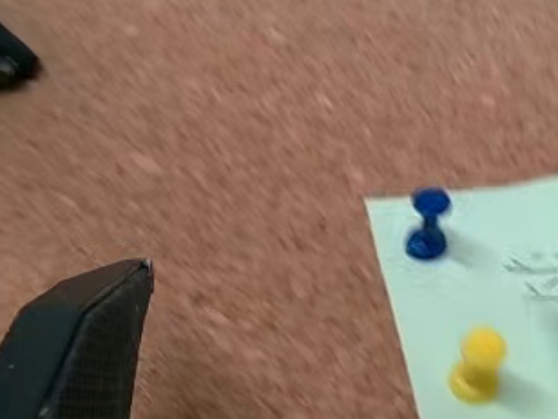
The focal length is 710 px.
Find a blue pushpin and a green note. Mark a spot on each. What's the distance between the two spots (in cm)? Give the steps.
Blue pushpin: at (426, 225), depth ≈ 12.6 cm
Green note: at (553, 343), depth ≈ 11.7 cm
Offset across the image ≈ 2.7 cm
Depth offset = 12.6 - 11.7 = 0.9 cm
Total distance = sqrt(offset across the image^2 + depth offset^2) = sqrt(2.7^2 + 0.9^2) = 2.8 cm
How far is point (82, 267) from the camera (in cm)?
13.0
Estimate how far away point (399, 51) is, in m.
0.168
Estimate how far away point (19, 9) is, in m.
0.181
